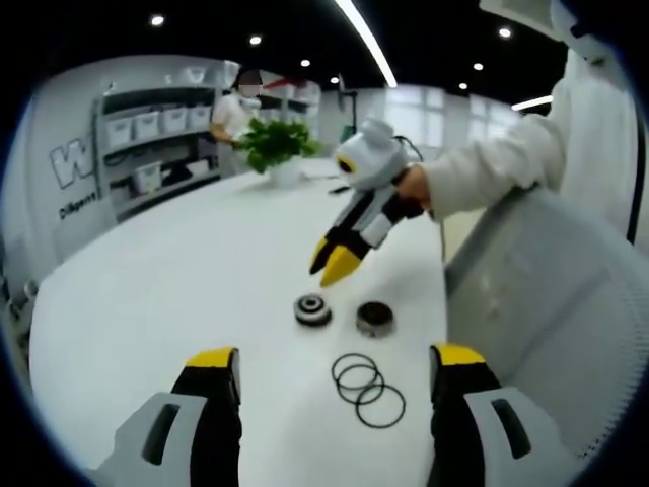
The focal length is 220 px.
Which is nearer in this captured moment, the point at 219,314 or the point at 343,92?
the point at 219,314

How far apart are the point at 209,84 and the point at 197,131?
0.585 metres

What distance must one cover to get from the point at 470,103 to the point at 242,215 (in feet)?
17.487

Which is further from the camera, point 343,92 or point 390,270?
point 343,92

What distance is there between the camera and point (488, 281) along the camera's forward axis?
220 mm

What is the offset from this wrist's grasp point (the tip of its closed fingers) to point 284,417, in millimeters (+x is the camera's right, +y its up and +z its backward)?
(-43, -85, -24)

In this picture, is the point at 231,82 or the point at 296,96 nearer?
the point at 231,82

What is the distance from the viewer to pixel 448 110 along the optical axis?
353.1cm

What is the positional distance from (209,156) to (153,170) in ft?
3.174

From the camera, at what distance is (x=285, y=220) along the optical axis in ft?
1.703

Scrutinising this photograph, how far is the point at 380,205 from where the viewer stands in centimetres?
22.8

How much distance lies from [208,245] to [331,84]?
527.3 centimetres

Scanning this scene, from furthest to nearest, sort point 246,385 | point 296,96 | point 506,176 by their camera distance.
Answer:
point 296,96, point 506,176, point 246,385

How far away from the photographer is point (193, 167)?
80.11 inches

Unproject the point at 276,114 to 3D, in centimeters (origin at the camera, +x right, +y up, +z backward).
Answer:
(-93.1, 230.3, -309.2)

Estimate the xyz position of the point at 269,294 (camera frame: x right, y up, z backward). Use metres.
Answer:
(-0.084, -0.063, -0.282)

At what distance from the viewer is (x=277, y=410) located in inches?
5.70

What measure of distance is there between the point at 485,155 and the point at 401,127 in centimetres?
488.5

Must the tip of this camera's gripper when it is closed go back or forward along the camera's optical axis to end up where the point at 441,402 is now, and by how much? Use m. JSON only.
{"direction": "back", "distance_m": 0.051}

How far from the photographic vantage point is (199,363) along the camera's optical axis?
0.074 m

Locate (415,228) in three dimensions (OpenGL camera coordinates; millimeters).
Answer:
(194, 46, -468)

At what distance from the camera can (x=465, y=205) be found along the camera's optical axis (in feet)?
0.805

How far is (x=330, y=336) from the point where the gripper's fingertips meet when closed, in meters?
0.114

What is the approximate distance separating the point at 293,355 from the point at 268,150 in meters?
0.774

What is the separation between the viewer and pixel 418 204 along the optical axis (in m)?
0.257

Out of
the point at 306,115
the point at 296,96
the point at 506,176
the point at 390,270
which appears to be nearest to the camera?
the point at 506,176

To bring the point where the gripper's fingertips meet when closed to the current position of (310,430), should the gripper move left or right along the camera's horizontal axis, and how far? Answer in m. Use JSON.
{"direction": "left", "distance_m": 0.020}
